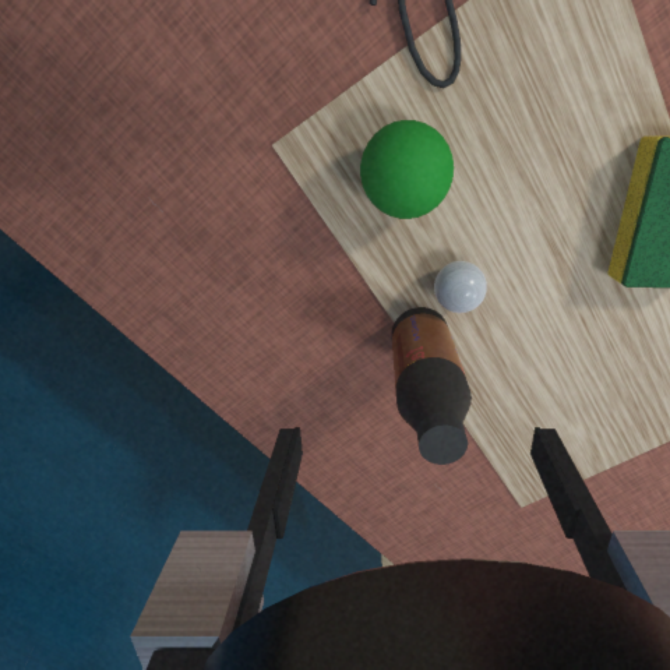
closer to gripper tips (the ball at x=406, y=169, the bottle): the bottle
forward gap from the jaw tips along the gripper's axis to the ball at x=459, y=286: 23.1cm
gripper-frame in-plane TCP move to the surface at x=496, y=191: right by 8.1cm and up by 2.7cm
vertical error from the tool axis to the surface at x=155, y=123, wrist view: up by 7.7cm
gripper tip distance to the surface at x=237, y=295: 31.0cm
approach-axis distance from the fingertips to the surface at x=496, y=191: 27.3cm
left or right from the gripper to the ball at x=459, y=286: right
the surface at x=155, y=123 lateral offset from jaws: left by 18.0cm
